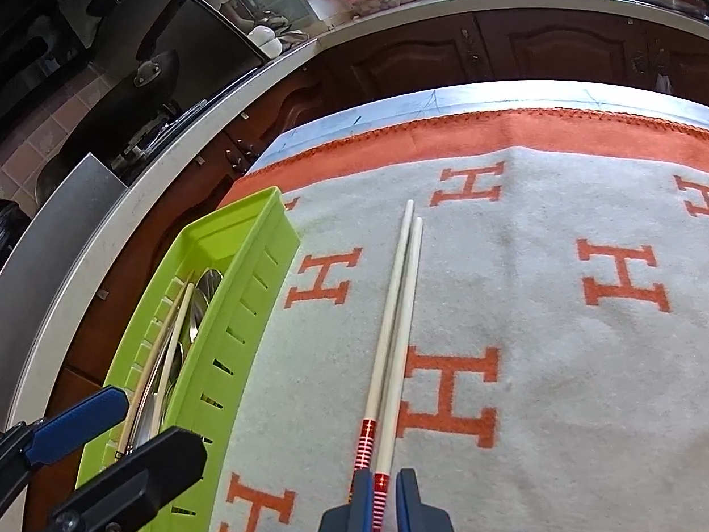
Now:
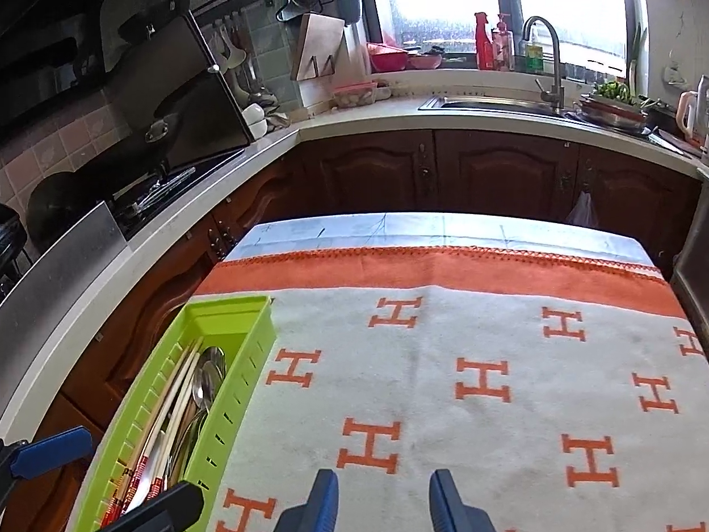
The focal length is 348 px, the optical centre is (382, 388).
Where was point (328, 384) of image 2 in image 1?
[374, 295]
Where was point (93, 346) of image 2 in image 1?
[97, 306]
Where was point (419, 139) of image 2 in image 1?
[459, 24]
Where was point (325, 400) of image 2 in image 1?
[370, 321]
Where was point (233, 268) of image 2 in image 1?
[252, 180]
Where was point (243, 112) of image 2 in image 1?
[248, 35]
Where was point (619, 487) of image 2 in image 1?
out of view
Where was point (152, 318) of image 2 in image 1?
hidden
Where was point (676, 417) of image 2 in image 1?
out of view
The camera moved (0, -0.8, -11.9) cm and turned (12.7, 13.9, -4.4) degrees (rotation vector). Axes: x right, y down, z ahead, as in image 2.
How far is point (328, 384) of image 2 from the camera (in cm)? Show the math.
Match in image 1: (374, 295)
Lens distortion: small
With the camera's turn undone = (374, 295) rotated by (-12.7, -13.9, 4.4) degrees = (293, 369)
Parallax in x = 293 - 328 = -35 px
Pixels from centre = 293 - 382 = -89 px
Depth = (focal length * move right - pixels from centre * move ahead) / parallax = (348 * 0 - (-89) * (-11.9)) / (-35) = (0 - 1059.1) / (-35) = -1059.1 / (-35) = 30.3 cm
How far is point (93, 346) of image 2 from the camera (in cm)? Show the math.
Match in image 1: (97, 306)
Lens distortion: too large to triangulate
Depth: about 34.3 cm
